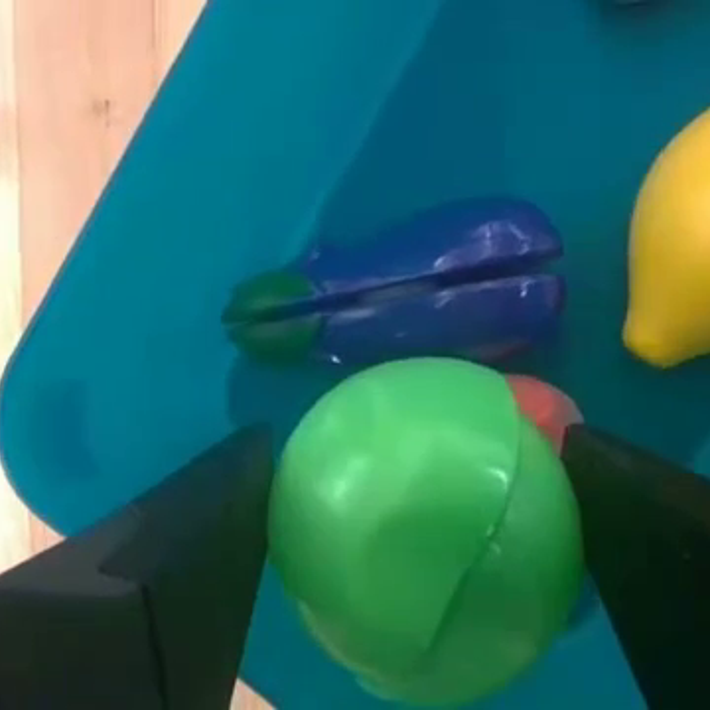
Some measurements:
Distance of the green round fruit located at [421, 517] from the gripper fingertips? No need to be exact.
1 inch
